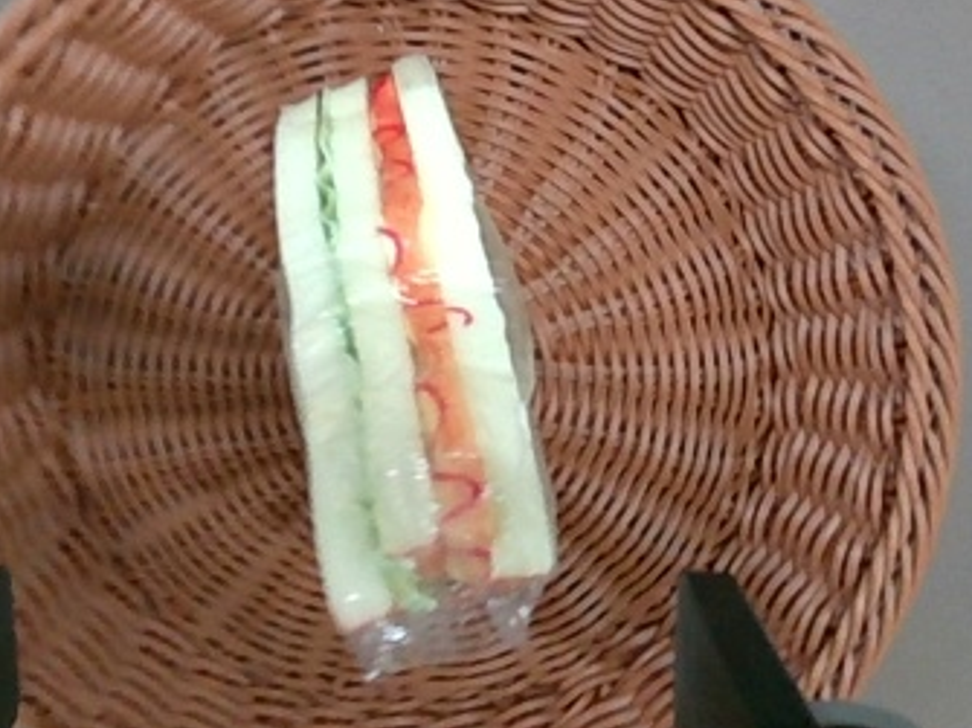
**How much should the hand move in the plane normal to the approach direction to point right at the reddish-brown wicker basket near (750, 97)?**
Shift 9.9 cm right and 6.3 cm up.

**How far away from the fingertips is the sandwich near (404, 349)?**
My estimate: 9.1 cm.

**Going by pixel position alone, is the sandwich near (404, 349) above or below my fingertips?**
In the image, the sandwich near (404, 349) is above the fingertips.

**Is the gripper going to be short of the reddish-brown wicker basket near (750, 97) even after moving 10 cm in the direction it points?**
Yes

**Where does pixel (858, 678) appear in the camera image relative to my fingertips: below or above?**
Pixel (858, 678) appears below the fingertips in the camera image.

